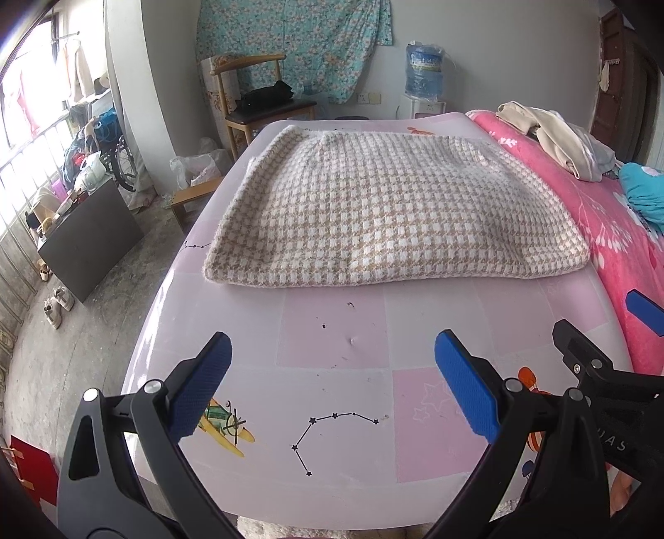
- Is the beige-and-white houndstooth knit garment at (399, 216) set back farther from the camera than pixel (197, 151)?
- no
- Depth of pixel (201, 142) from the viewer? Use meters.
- 1.400 m
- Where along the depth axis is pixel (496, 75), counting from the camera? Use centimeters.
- 128.4 cm
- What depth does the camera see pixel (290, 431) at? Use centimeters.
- 16.8 cm
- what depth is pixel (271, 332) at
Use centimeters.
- 22.4 cm
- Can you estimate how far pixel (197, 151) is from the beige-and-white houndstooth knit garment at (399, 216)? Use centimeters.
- 165.7 cm
